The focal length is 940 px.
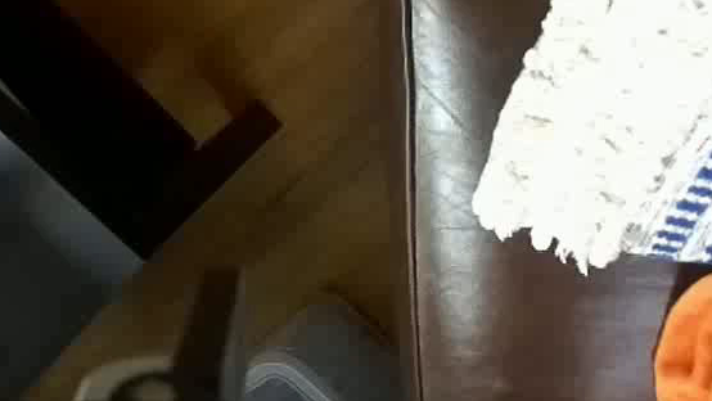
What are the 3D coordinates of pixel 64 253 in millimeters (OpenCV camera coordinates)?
(-282, 52, 902)

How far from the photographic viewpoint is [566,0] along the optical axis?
51.6 centimetres

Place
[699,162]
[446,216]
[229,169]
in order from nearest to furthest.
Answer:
[699,162], [446,216], [229,169]

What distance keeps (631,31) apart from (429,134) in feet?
0.932

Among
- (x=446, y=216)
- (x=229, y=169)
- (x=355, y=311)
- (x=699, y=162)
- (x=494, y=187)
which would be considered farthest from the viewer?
(x=355, y=311)

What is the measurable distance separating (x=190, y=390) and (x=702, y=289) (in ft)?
2.142

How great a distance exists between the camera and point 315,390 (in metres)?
1.130

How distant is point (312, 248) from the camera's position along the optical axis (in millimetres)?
1378

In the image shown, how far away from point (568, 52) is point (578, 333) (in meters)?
0.333

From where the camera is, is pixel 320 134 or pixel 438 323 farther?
pixel 320 134

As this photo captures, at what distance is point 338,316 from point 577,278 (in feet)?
1.907

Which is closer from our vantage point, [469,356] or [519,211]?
[519,211]

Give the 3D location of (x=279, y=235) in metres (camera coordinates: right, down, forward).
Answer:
(-0.113, 0.052, 1.382)

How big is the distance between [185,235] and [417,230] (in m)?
0.686

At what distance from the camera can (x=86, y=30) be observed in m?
1.321

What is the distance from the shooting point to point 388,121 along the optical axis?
0.826 metres

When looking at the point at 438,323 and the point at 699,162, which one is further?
the point at 438,323

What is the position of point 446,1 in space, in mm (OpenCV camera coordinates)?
(69, -153, 728)

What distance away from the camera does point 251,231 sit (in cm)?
139.2

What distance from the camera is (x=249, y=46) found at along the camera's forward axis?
1.275 metres

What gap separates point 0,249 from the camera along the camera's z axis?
916 mm

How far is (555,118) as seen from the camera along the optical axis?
59.2cm

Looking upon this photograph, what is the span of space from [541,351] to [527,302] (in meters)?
0.049
